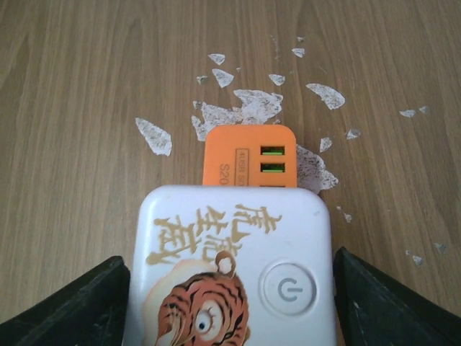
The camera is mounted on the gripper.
A vertical partition drawn in the image halfway between the power button at (289, 286) and the tiger-sticker gadget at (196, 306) splits the picture in two. Which part holds the power button at (289, 286): left or right?
=> right
If you sort the power button at (289, 286) and the tiger-sticker gadget by negative x ascending, which is at index 0, the tiger-sticker gadget or the power button at (289, 286)?
=> the power button
Suppose a sound pulse were emitted from the camera. Which would it hit sooner, the power button at (289, 286) or the orange power strip?
=> the power button
